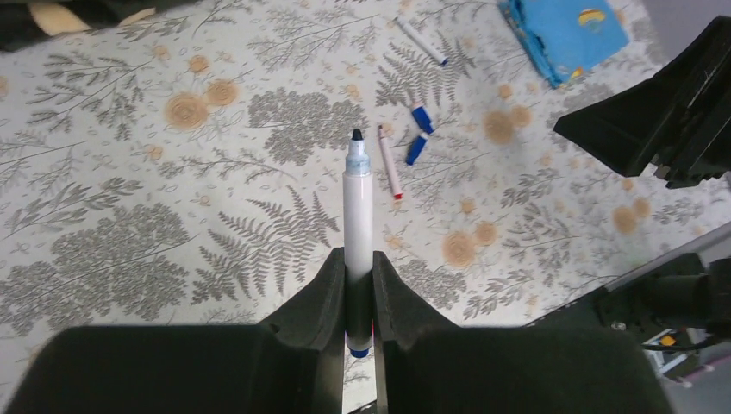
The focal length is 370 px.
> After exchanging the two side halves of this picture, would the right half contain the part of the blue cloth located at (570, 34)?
No.
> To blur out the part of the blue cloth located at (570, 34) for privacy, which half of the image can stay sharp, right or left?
Left.
